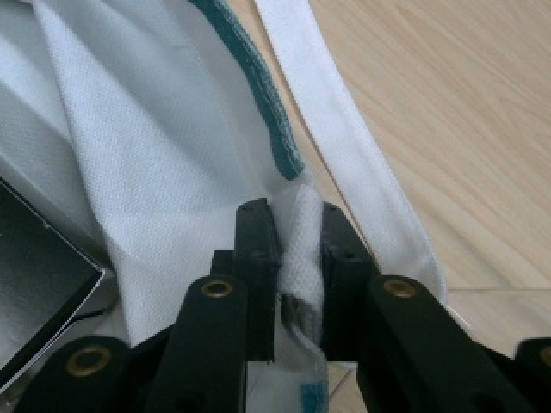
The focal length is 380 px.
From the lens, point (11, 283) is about 81 mm away.
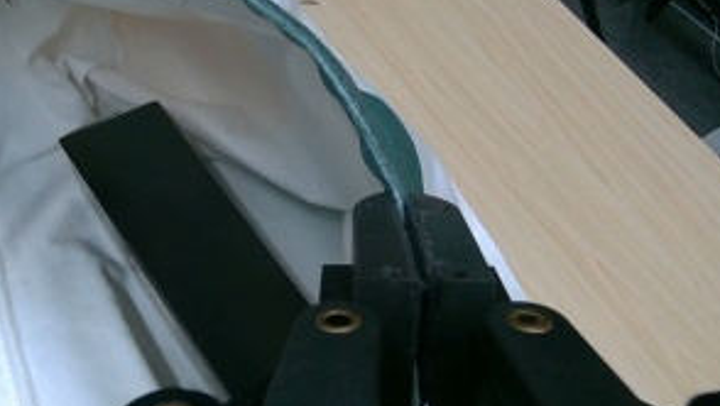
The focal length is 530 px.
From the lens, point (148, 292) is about 255 mm away.
